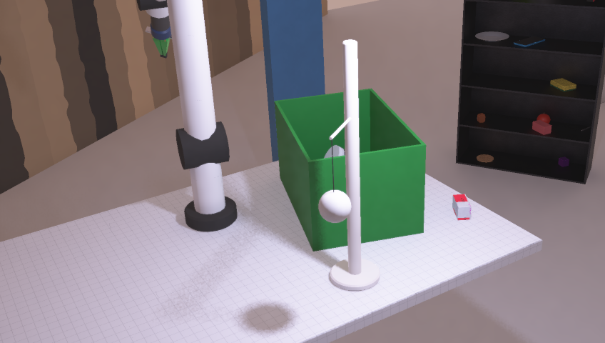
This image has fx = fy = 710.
The box at pixel (461, 207) or the ball at pixel (334, 206): which one is farther away from the camera? -> box
Which one is more in the foreground, the spot at (591, 286) or the spot at (284, 209)? -> spot at (284, 209)
How far into the scene is the spot at (185, 81), counting from the camera? Measure in metres. Round it. Leave out the unit. -> 1.5
What distance is the spot at (190, 224) from the camera at? Measure in metres. Round it. Leave out the unit. -> 1.7
How far does the spot at (180, 53) lie from the point of view of this shot? Measure in metres. Round it. Leave out the unit. -> 1.5
